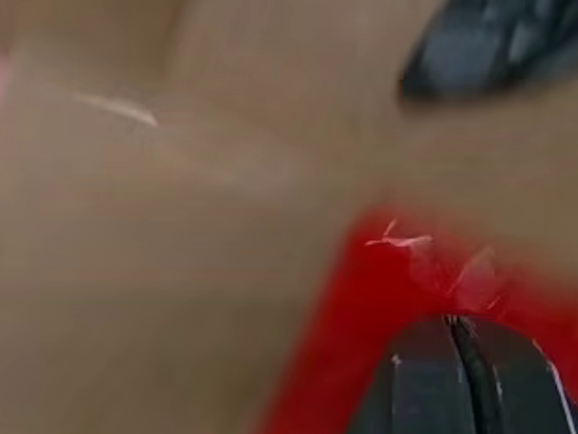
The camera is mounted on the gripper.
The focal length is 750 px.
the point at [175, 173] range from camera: 11.9cm
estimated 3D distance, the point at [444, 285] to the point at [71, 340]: 5.6cm
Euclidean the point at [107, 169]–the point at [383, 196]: 4.2cm
